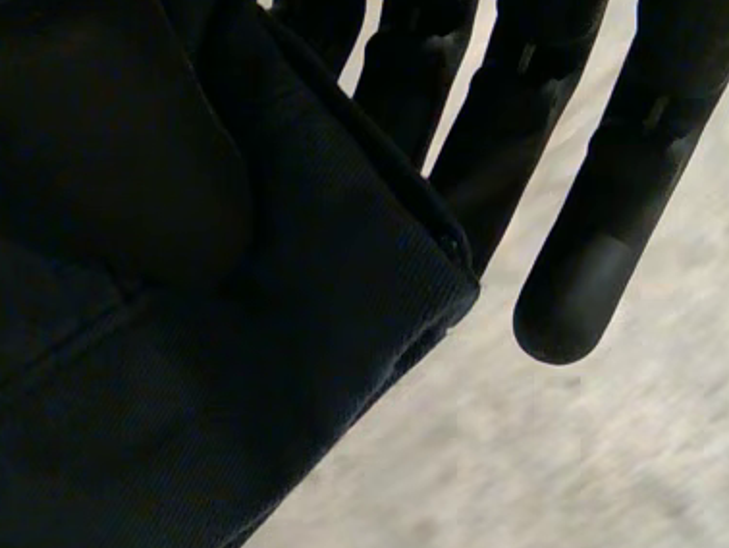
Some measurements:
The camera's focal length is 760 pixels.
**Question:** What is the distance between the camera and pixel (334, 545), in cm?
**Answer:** 62.2 centimetres.

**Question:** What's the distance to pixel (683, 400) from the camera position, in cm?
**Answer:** 61.8 centimetres.

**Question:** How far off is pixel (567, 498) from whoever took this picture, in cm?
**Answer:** 60.5 centimetres.

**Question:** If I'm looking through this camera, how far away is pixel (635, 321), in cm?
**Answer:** 64.9 centimetres.

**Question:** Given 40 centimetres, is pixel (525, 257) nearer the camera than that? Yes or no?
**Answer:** No.

